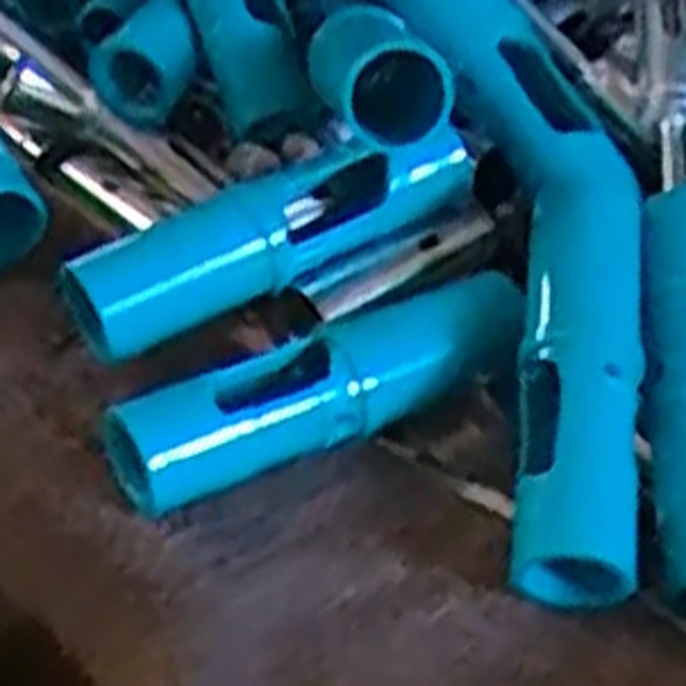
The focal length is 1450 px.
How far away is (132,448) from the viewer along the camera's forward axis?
0.36 m

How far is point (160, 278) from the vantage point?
39.4 centimetres

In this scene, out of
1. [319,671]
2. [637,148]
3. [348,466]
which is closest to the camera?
[319,671]

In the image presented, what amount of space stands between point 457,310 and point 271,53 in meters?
0.11

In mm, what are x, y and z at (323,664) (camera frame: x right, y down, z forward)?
(-5, 76, 340)

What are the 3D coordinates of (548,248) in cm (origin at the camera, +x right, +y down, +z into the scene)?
(5.5, -2.5, 39.5)

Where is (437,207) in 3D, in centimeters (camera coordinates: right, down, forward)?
(2.8, -4.0, 43.6)

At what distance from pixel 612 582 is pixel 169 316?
141 millimetres

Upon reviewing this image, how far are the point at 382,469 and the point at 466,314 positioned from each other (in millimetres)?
49

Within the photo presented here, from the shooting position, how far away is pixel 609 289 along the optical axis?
383 millimetres

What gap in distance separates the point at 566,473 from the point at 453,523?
38 mm

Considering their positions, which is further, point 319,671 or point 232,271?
point 232,271

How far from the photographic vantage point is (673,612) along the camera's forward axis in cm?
35.1

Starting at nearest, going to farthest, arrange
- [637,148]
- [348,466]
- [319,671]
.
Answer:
[319,671]
[348,466]
[637,148]

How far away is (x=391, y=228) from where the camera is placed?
43.0 cm

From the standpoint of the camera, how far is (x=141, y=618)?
36.3cm

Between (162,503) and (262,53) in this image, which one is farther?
(262,53)

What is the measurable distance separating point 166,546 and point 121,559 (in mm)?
15

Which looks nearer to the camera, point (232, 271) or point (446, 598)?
point (446, 598)

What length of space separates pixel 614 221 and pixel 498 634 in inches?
4.83

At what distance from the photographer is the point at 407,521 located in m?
0.37

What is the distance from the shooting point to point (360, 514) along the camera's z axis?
37.2 centimetres

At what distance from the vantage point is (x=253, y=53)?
45.5cm
